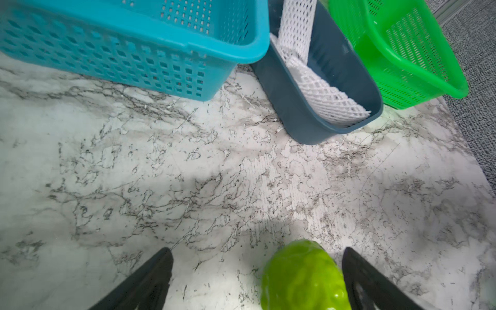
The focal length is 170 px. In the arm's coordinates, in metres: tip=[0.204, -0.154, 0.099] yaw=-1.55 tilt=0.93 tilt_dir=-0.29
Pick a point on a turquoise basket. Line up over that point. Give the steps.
Turquoise basket: at (171, 46)
Going straight down, the gripper lands at: (218, 247)
Gap right in the picture ≈ -0.061 m
Gap up in the picture ≈ 0.117 m
Picture right, in the arm's axes = (cos(yaw), sin(yaw)) = (cos(-1.55), sin(-1.55)) = (0.021, -1.000)
Picture up, in the arm's axes = (-sin(yaw), cos(yaw)) = (1.000, 0.021)
Move = gap right · picture right + gap up · picture up = -0.061 · (0.021, -1.000) + 0.117 · (1.000, 0.021) = (0.116, 0.063) m
Target = tip + move = (0.204, -0.154) + (0.116, 0.063) = (0.320, -0.091) m
Distance to move = √(0.116² + 0.063²) = 0.132 m
Already lined up (within 0.02 m)? 0.132 ≥ 0.02, so no
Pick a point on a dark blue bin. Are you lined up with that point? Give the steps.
Dark blue bin: at (334, 61)
Going straight down, the gripper lands at: (218, 247)
Gap right in the picture ≈ 0.169 m
Gap up in the picture ≈ 0.264 m
Picture right, in the arm's axes = (cos(yaw), sin(yaw)) = (cos(-1.55), sin(-1.55)) = (0.021, -1.000)
Picture up, in the arm's axes = (-sin(yaw), cos(yaw)) = (1.000, 0.021)
Move = gap right · picture right + gap up · picture up = 0.169 · (0.021, -1.000) + 0.264 · (1.000, 0.021) = (0.268, -0.163) m
Target = tip + move = (0.204, -0.154) + (0.268, -0.163) = (0.472, -0.317) m
Distance to move = √(0.268² + (-0.163)²) = 0.314 m
Lined up (within 0.02 m)? 0.314 ≥ 0.02, so no
